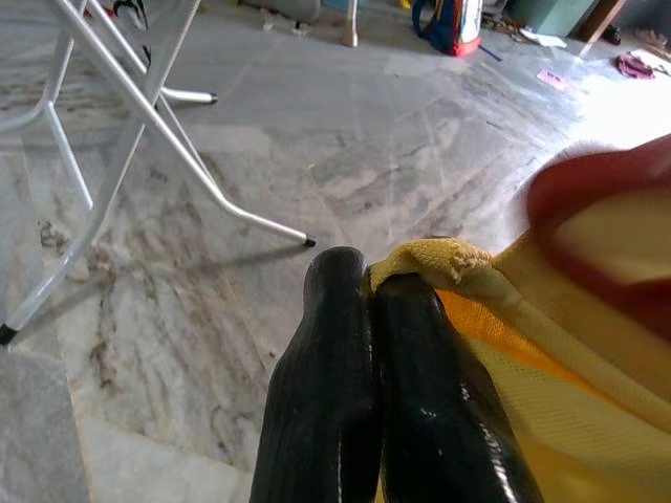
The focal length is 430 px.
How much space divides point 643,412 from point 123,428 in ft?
2.523

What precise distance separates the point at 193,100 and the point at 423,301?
1.189 metres

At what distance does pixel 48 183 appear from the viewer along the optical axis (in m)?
0.904

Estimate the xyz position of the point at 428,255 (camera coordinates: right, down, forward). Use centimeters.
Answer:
(1.7, 0.1, 7.9)

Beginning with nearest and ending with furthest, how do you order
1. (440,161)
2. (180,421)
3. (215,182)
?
1. (180,421)
2. (215,182)
3. (440,161)

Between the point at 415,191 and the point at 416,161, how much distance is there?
0.130 m

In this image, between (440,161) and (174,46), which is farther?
(440,161)

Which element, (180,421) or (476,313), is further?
(180,421)

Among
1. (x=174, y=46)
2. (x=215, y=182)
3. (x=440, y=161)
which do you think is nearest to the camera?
(x=174, y=46)

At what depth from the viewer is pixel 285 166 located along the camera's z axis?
111.1cm

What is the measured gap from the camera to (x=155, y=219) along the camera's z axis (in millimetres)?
922

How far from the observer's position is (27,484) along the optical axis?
24.03 inches

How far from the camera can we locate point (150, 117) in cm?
58.1

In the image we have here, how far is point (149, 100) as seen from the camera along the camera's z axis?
1.911 feet

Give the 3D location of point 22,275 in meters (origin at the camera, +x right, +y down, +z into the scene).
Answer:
(-0.588, 0.044, 0.781)

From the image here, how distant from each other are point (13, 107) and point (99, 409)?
2.546 feet

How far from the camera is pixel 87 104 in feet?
3.474

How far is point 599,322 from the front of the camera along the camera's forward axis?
0.259 feet

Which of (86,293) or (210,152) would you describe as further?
(210,152)

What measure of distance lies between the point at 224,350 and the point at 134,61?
67.5 centimetres

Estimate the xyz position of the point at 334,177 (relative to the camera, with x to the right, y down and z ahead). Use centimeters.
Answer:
(-1.2, -19.8, 113.7)

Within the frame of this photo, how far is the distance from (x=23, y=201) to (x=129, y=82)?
0.523 m

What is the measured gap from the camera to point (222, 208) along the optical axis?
2.662 feet
